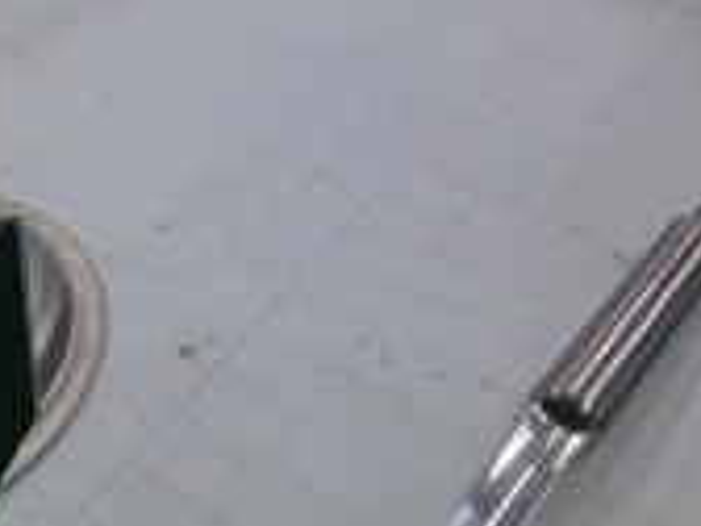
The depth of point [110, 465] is 0.239 m.
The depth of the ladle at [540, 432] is 0.254 m.
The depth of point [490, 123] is 0.366 m.
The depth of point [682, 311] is 0.274 m.
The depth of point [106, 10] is 0.426 m.
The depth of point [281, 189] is 0.329 m.
